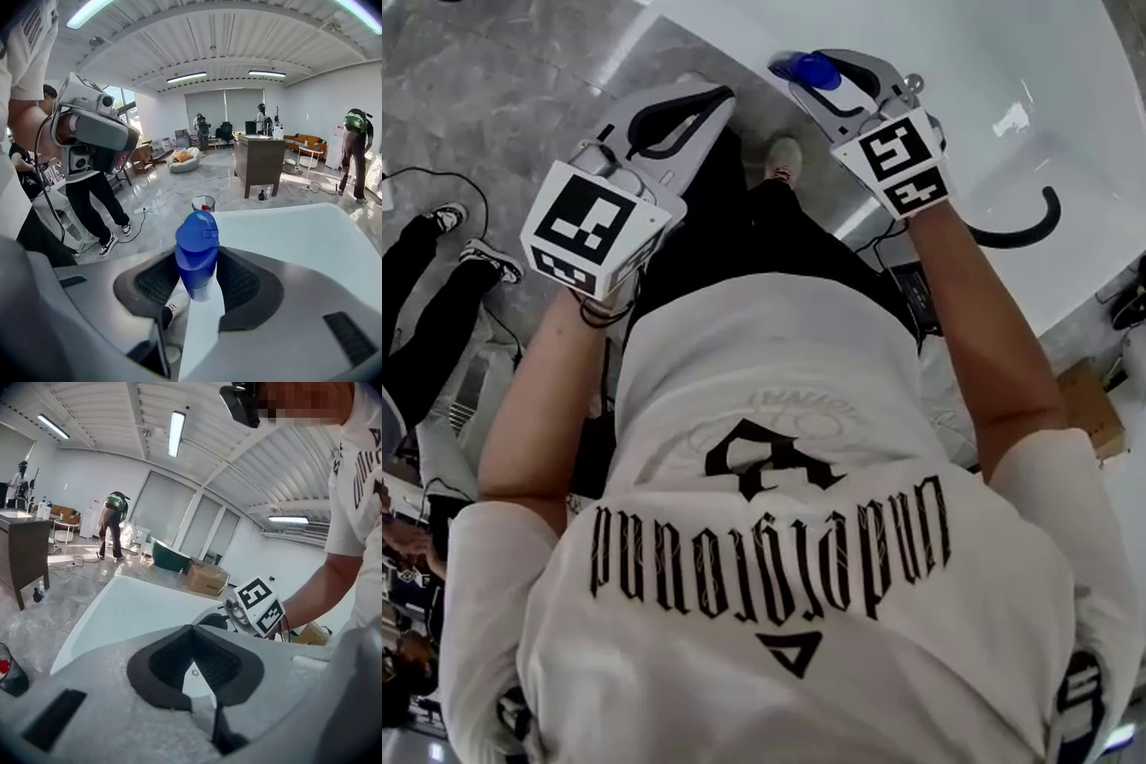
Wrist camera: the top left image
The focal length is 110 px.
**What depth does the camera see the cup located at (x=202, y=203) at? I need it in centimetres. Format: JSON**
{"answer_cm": 120.2}

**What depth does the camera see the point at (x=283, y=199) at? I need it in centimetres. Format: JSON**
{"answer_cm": 124.8}

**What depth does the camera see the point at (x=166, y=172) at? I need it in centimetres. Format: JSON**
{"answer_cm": 290.8}

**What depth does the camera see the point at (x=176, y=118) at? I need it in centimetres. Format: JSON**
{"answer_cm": 456.7}

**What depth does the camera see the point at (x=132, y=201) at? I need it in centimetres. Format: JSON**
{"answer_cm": 191.1}

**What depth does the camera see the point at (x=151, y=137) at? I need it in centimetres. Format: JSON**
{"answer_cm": 514.2}

